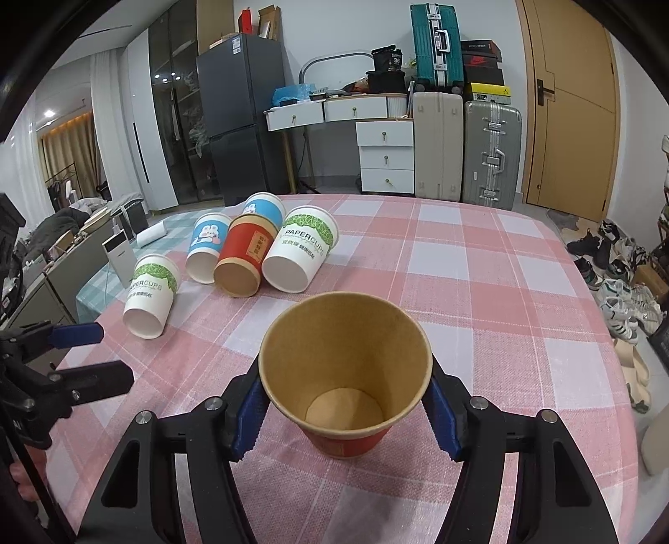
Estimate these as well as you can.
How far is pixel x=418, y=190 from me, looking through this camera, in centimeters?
156.4
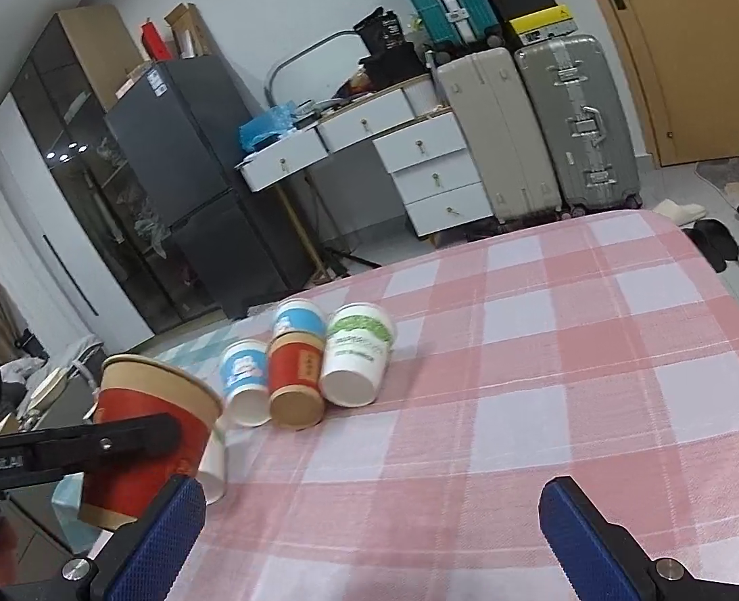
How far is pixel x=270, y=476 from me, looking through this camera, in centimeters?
36.6
